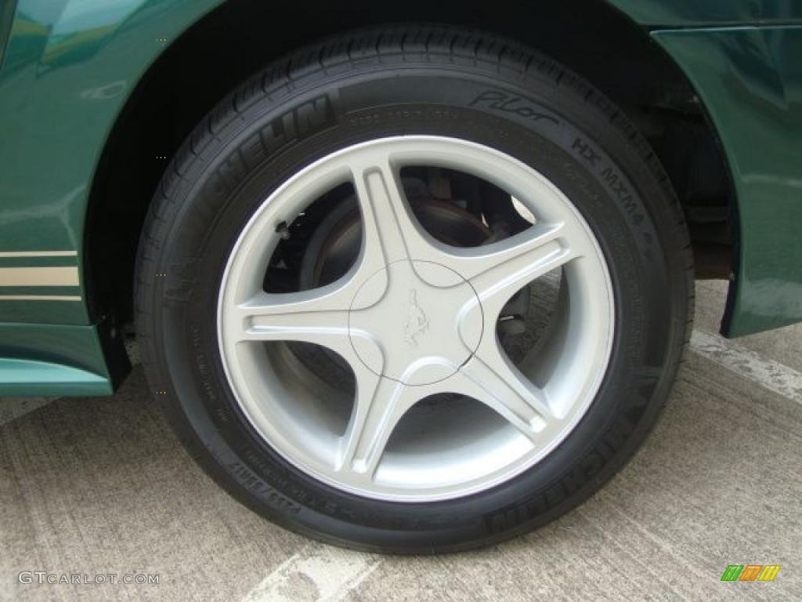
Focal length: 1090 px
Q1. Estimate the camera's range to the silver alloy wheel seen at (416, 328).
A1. 131.1 centimeters

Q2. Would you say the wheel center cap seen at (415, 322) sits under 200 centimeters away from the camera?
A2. yep

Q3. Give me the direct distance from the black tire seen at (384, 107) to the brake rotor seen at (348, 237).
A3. 26.0 centimeters

